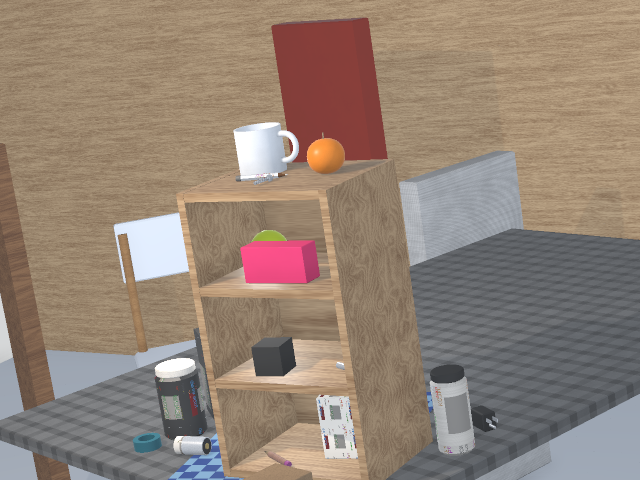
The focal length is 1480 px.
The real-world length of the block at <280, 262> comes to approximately 0.4 feet.
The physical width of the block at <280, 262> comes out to 0.2 feet.
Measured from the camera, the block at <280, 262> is 7.9 feet away.
